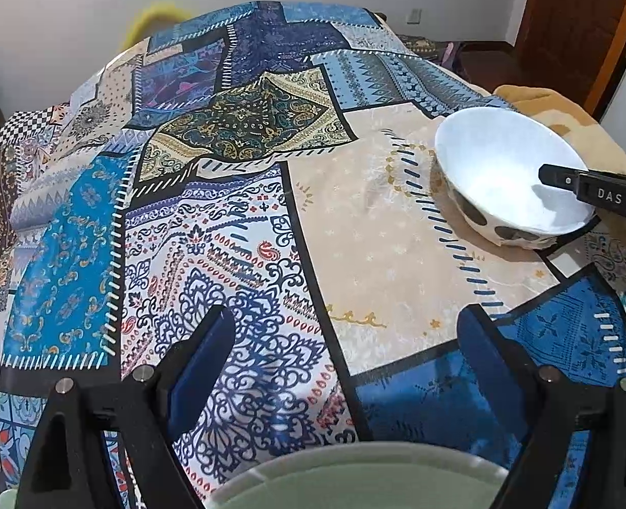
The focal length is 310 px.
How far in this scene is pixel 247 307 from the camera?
0.196m

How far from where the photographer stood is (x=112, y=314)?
0.219 meters

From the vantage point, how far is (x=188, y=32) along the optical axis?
1.610 feet

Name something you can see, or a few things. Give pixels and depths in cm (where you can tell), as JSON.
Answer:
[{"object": "pale green plate", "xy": [361, 502]}, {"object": "patchwork bedspread", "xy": [224, 221], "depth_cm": 23.3}]

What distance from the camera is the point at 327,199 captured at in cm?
23.8

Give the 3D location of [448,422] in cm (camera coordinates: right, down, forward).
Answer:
(7.0, 9.3, 14.1)

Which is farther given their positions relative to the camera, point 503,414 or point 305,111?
point 305,111

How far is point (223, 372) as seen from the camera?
0.172 m

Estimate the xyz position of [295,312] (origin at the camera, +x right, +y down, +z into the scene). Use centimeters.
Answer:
(-1.1, 3.7, 19.6)

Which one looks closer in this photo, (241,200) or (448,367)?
(448,367)

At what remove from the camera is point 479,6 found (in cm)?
125.0

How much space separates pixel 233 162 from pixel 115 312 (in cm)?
17.5

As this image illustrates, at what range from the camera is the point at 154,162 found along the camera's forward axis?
29.6 cm

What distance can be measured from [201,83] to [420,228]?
1.279ft

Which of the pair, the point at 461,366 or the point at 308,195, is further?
the point at 308,195

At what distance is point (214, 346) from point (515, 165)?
0.904 feet

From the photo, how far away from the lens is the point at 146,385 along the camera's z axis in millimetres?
72

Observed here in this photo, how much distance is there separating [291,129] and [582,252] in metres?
0.322
